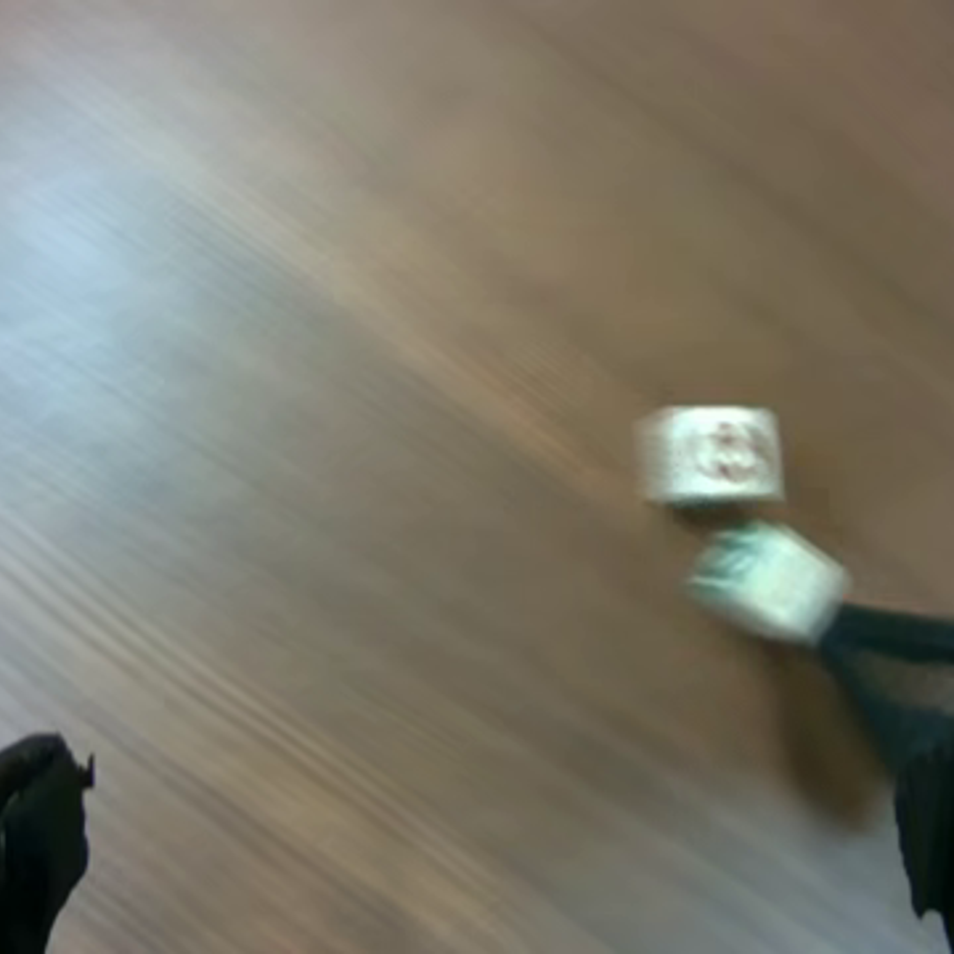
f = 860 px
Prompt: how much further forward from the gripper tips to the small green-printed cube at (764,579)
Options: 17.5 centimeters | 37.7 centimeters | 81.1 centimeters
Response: 17.5 centimeters

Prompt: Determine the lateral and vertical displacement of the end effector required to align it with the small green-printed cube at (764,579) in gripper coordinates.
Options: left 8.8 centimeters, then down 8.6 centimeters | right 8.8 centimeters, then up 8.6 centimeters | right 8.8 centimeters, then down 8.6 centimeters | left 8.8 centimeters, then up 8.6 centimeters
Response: right 8.8 centimeters, then down 8.6 centimeters

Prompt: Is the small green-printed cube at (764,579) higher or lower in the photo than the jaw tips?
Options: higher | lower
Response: higher

